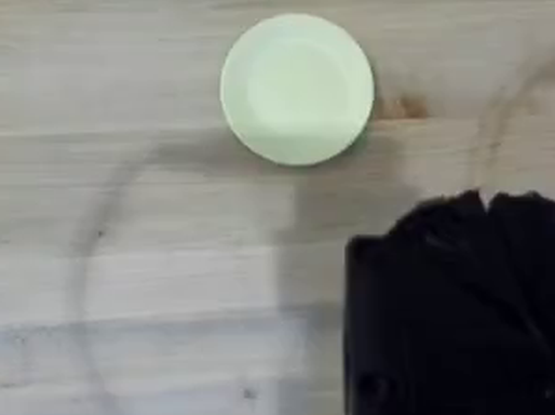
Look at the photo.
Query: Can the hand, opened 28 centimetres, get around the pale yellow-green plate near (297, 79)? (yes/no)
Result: yes
